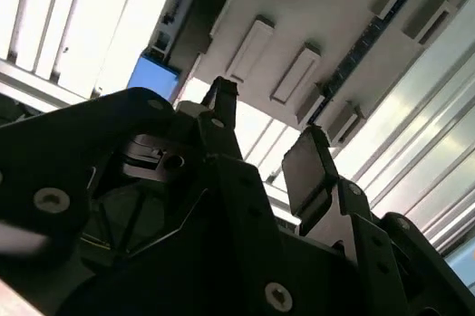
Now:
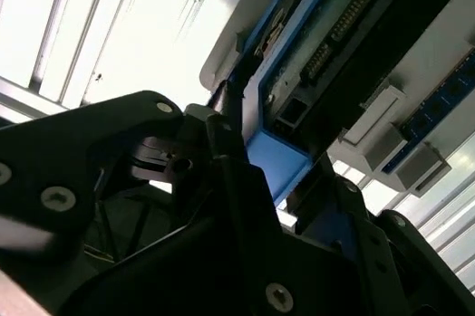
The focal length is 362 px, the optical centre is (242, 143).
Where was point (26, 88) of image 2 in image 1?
[5, 60]
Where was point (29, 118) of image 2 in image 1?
[8, 87]
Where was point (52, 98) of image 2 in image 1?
[26, 68]
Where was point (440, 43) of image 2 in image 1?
[346, 12]
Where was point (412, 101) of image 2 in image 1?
[330, 64]
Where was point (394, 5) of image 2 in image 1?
out of view
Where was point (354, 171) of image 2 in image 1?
[291, 129]
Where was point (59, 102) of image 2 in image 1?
[33, 72]
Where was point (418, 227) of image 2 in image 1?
[354, 181]
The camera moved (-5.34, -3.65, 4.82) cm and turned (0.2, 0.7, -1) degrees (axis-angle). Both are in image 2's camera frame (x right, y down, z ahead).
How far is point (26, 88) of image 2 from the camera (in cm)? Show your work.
Same point in image 1: (5, 60)
Lens distortion: small
Corrected for the turn = (5, 60) rotated by (-0.2, -0.7, 1) degrees = (0, 56)
Shift in y = 56 - 88 = -32 px
Pixels from centre = 56 - 143 = -87 px
Depth = (focal length * move down - pixels from centre * move ahead) / shift = (362 * (-3.65) - (-87) * 4.82) / (-32) = (-1321.3 - (-419.34)) / (-32) = -901.96 / (-32) = 28.2 cm
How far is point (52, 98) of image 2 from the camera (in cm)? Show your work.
Same point in image 1: (26, 68)
Lens distortion: small
Corrected for the turn = (26, 68) rotated by (-0.2, -0.7, 1) degrees = (21, 65)
Shift in y = 65 - 98 = -33 px
Pixels from centre = 65 - 143 = -78 px
Depth = (focal length * move down - pixels from centre * move ahead) / shift = (362 * (-3.65) - (-78) * 4.82) / (-33) = (-1321.3 - (-375.96)) / (-33) = -945.34 / (-33) = 28.6 cm
